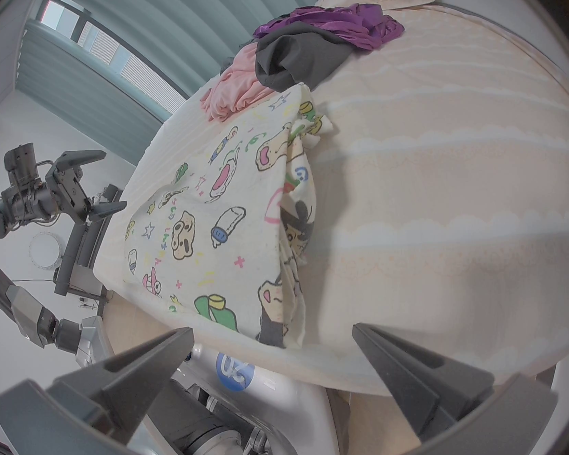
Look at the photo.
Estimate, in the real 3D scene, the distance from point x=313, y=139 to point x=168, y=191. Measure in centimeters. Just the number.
20.0
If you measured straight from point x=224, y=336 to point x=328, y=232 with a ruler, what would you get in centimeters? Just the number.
12.4
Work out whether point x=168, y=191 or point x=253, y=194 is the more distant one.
point x=168, y=191
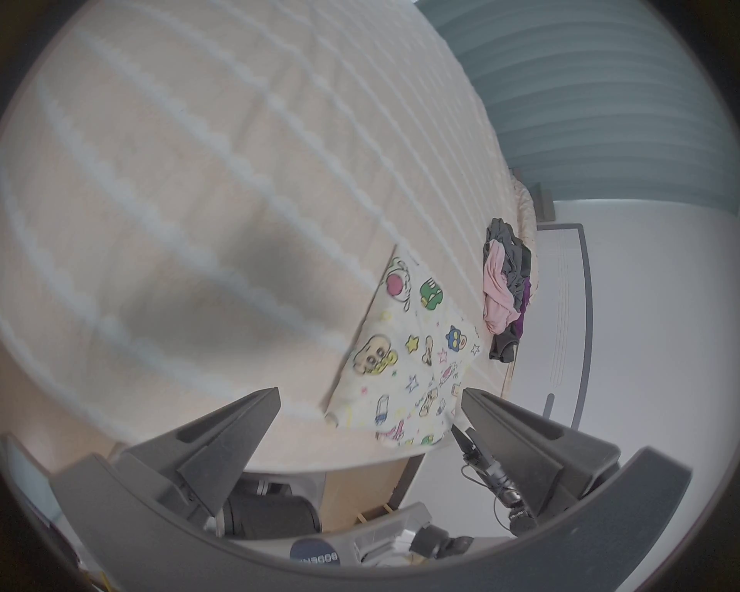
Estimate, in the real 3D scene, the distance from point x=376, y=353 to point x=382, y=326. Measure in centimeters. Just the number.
2.8
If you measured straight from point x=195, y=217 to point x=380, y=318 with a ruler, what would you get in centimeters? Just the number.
18.6
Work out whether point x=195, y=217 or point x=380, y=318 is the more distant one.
point x=380, y=318
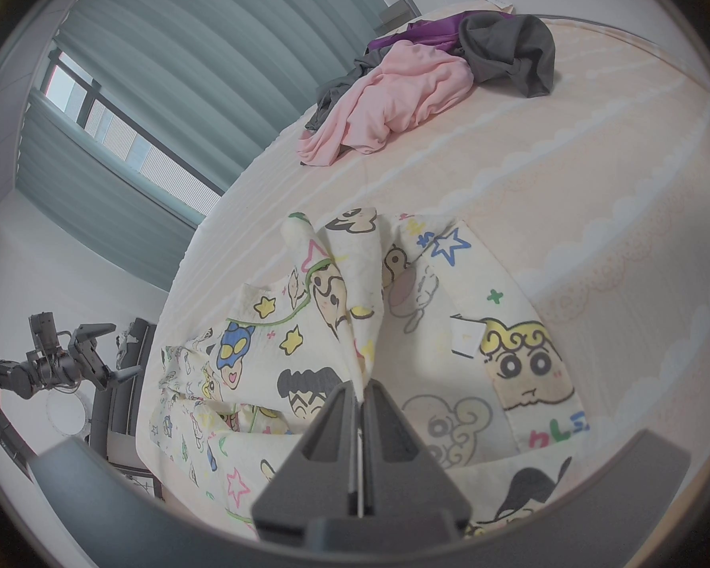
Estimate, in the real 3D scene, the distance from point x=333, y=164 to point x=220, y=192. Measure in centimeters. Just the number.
169.5
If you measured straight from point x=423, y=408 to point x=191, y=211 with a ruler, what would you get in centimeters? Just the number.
204.9
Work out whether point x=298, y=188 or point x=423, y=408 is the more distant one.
point x=298, y=188
